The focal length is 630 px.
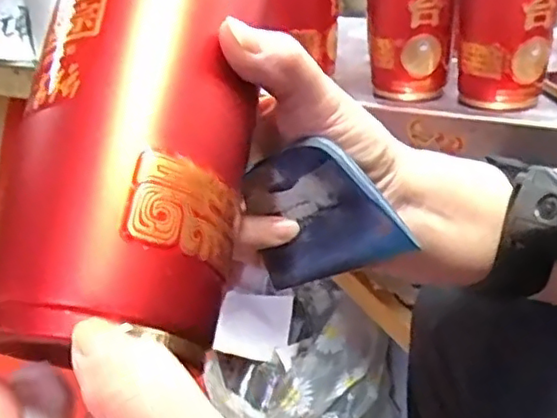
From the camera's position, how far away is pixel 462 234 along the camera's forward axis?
288mm

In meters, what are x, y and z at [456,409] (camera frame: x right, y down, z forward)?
(0.114, 0.128, 0.403)

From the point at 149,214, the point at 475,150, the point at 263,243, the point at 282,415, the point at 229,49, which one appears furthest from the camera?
the point at 282,415

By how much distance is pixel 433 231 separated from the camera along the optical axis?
28.4 centimetres

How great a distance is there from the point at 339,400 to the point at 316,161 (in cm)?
64.2

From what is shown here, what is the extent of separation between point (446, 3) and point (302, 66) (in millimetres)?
391

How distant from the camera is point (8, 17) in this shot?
0.780 meters

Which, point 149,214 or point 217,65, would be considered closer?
point 149,214

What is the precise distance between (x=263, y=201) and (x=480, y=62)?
36.7cm

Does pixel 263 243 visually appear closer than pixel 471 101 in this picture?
Yes

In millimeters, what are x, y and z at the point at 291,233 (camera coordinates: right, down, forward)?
(6, 11, 269)

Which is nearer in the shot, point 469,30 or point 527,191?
point 527,191

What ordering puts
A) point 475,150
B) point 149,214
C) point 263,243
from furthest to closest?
point 475,150 → point 263,243 → point 149,214

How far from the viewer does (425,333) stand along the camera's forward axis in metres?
0.417

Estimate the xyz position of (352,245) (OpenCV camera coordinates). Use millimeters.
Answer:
(31, 15, 261)

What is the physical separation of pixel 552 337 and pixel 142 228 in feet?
0.928

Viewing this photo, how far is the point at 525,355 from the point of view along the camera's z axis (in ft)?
1.238

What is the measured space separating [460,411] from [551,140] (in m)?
0.254

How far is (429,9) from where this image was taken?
0.573m

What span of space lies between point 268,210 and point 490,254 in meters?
0.108

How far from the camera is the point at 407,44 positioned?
58.7 centimetres

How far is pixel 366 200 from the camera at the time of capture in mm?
249

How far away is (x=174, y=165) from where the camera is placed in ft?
0.647
